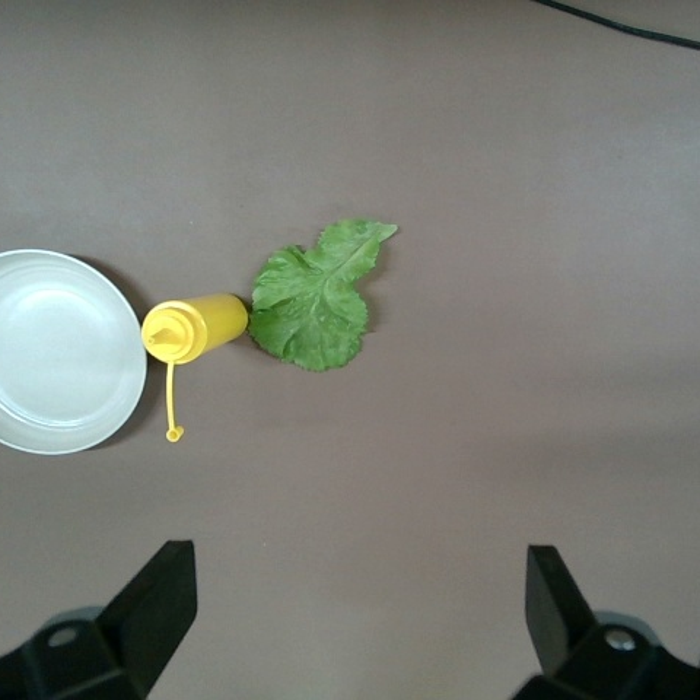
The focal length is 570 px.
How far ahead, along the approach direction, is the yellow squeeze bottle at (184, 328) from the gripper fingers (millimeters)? Approximately 250 millimeters.
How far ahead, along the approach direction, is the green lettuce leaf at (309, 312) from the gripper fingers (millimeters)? Approximately 384 millimeters.
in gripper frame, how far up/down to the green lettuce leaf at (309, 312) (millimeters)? Up: 54 millimeters.
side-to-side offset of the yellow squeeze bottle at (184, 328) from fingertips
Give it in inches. Left: 5.7 inches.
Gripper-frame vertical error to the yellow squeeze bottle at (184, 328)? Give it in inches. Up: 1.9 inches.
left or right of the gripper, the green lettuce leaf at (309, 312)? Left.
